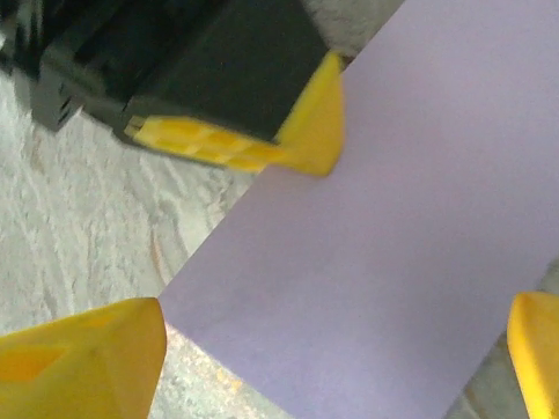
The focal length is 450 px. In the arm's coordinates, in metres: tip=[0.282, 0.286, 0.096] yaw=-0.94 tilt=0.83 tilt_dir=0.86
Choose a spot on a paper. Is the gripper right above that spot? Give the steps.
Paper: pixel (352, 291)
Spot straight below the gripper: (389, 315)
Offset right in the image ~ -0.012 m
Offset up in the image ~ 0.009 m
Image right, in the arm's axes = (cos(yaw), sin(yaw)) = (cos(-0.94), sin(-0.94)) = (0.590, -0.808)
Image up, in the arm's axes = (-sin(yaw), cos(yaw)) = (0.808, 0.590)
Move = offset right * image right + offset up * image up = -0.012 * (0.590, -0.808) + 0.009 * (0.808, 0.590) = (0.000, 0.015) m
Target = tip + move = (0.282, 0.286) + (0.000, 0.015) = (0.282, 0.301) m
Distance to move = sqrt(0.000**2 + 0.015**2) = 0.015 m
Lined up (within 0.02 m)? 0.015 < 0.02, so yes
